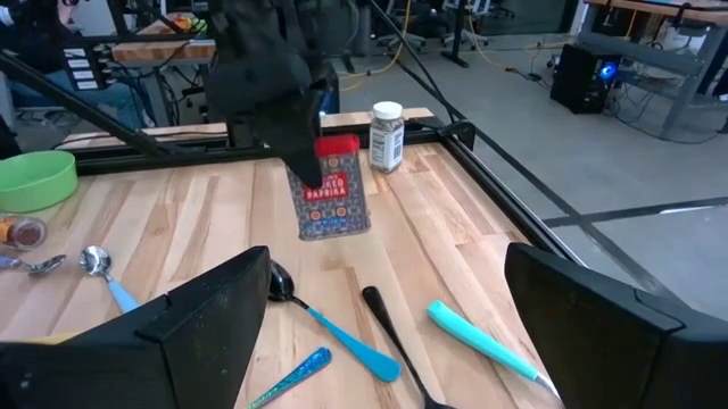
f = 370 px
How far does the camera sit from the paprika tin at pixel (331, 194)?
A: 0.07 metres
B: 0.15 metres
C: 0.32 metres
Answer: C: 0.32 metres
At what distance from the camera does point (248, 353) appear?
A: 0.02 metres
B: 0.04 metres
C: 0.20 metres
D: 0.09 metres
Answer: D: 0.09 metres
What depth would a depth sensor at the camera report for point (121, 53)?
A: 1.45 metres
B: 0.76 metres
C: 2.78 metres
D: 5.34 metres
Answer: A: 1.45 metres
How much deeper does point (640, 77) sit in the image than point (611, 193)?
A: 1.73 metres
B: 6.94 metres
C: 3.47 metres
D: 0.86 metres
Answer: D: 0.86 metres
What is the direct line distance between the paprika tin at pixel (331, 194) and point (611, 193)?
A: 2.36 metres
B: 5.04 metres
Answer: A: 2.36 metres
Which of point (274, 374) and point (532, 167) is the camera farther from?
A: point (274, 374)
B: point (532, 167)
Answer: B: point (532, 167)
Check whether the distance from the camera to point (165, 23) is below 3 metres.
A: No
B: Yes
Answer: B: Yes
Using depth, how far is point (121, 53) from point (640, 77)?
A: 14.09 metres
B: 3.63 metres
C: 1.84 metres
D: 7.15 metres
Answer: B: 3.63 metres
